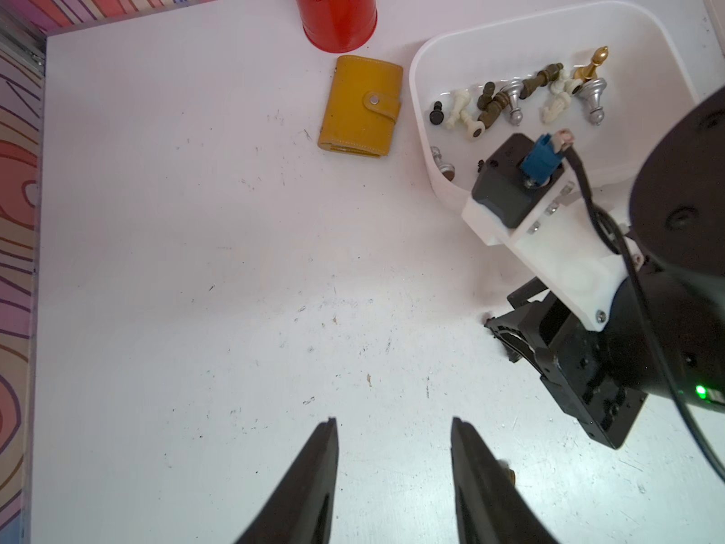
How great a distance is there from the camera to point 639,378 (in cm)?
13.4

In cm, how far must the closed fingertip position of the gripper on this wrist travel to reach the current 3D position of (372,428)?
20.8

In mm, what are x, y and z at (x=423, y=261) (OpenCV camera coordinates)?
(64, -10, 307)

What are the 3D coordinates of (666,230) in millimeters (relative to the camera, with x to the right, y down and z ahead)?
(77, -10, 70)

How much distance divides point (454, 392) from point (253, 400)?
0.192 m

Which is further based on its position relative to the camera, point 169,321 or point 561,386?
point 169,321

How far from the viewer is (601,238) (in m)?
0.136

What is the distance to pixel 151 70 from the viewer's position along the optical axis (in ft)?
1.316

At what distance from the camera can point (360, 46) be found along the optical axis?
36.9 cm

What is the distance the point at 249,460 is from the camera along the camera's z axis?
29.5cm

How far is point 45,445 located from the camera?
326 millimetres

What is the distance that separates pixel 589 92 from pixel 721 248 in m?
0.345

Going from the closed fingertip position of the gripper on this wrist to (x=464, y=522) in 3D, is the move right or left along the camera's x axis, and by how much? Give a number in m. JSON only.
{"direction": "right", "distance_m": 0.018}

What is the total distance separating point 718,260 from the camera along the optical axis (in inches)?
2.30

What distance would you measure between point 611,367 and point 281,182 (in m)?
0.327

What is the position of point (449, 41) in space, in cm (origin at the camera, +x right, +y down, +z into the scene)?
(8.5, -20.9, 28.3)

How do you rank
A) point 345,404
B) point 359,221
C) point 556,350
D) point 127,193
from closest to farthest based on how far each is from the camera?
point 556,350 → point 345,404 → point 359,221 → point 127,193

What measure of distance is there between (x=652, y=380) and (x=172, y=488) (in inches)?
14.89

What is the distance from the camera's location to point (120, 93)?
0.400 m

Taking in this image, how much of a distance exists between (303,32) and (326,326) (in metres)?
0.340

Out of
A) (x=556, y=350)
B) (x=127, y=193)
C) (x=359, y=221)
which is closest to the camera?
(x=556, y=350)

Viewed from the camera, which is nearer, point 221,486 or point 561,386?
point 561,386

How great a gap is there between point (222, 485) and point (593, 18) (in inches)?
21.56

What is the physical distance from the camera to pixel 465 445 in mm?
80

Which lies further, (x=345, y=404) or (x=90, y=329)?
(x=90, y=329)

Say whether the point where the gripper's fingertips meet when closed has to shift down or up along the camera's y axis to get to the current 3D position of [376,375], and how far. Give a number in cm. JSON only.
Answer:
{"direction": "down", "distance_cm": 4.4}

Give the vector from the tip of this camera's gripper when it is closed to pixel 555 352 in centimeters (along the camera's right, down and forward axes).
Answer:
(8.6, -1.2, 4.6)
